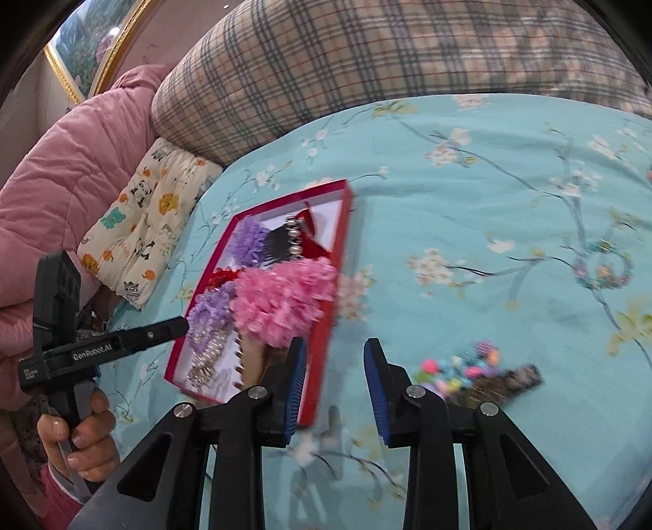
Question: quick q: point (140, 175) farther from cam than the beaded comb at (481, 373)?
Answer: yes

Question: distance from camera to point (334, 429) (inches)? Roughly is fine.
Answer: 7 in, roughly.

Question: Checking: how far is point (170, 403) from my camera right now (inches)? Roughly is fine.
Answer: I'd estimate 10 in.

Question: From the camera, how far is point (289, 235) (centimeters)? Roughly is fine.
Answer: It's roughly 28 cm from the lens.

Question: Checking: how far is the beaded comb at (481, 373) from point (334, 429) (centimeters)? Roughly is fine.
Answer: Approximately 12 cm.

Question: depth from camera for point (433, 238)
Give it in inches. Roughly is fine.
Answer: Depth: 9 in.

